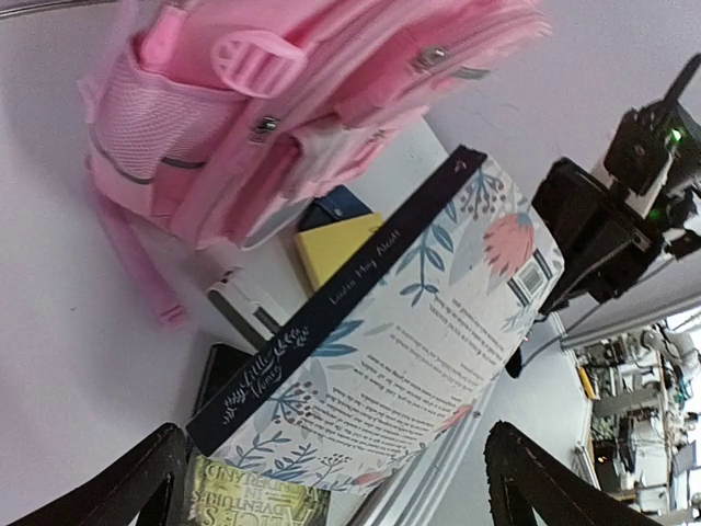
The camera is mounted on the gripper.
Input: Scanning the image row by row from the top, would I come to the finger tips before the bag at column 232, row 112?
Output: no
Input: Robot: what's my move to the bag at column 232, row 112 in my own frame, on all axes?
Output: left by 6.1 cm, up by 7.7 cm, forward by 14.5 cm
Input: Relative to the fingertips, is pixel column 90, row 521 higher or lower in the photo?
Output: lower
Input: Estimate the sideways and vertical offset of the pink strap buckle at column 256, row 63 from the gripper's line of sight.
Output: left by 3.9 cm, up by 10.1 cm
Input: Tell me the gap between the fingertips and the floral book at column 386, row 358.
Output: 7.6 cm
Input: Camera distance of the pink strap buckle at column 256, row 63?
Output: 15.2 cm
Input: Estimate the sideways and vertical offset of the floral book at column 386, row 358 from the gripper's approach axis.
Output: right by 2.0 cm, down by 2.8 cm
